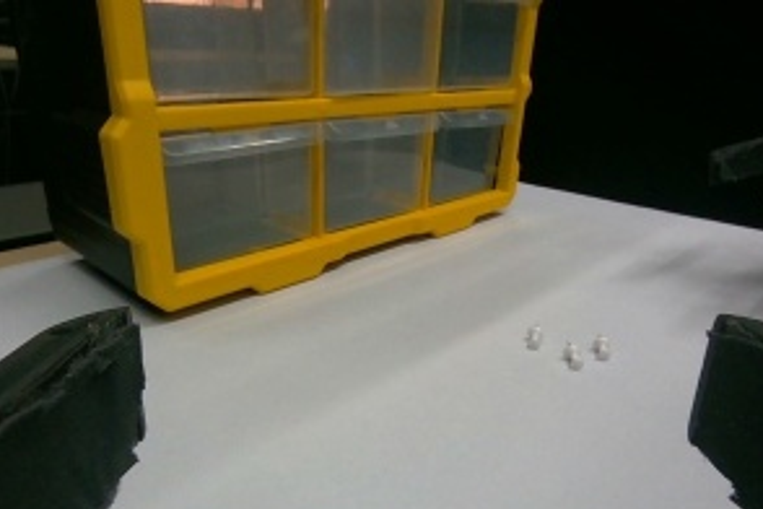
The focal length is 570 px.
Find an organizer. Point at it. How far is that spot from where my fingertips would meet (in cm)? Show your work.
Where the fingertips would meet: pixel (411, 349), depth: about 11.4 cm
Organizer: pixel (276, 133), depth: about 34.7 cm
Ahead = object depth - fingertip depth = 34.7 - 11.4 = 23.3 cm
Right of the fingertips: about -6.3 cm
Down from the fingertips: about -11.7 cm
Total distance = sqrt(ahead^2 + right^2 + down^2) = sqrt(23.3^2 + (-6.3)^2 + (-11.7)^2) = 26.8 cm
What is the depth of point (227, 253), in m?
0.361
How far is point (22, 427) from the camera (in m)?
0.063
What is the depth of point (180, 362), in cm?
29.6
